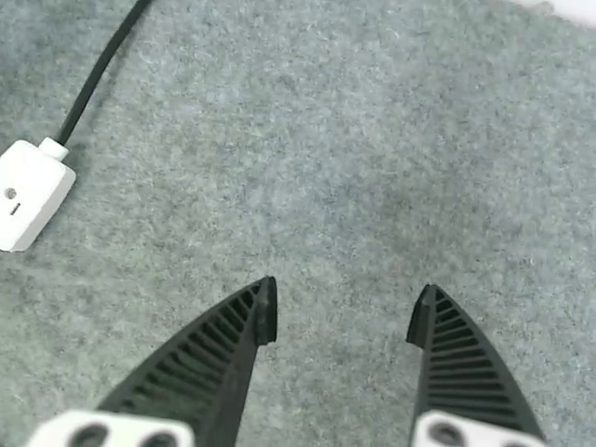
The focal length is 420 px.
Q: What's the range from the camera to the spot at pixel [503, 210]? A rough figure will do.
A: 26 centimetres
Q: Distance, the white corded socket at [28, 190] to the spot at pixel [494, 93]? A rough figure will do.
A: 27 centimetres
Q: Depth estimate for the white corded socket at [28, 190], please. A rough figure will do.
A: 20 centimetres
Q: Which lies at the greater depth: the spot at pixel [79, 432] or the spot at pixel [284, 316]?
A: the spot at pixel [284, 316]
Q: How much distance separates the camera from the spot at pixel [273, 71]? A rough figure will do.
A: 25 centimetres
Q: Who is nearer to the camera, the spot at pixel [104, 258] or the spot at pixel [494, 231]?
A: the spot at pixel [104, 258]
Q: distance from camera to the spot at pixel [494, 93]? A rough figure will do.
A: 27 centimetres
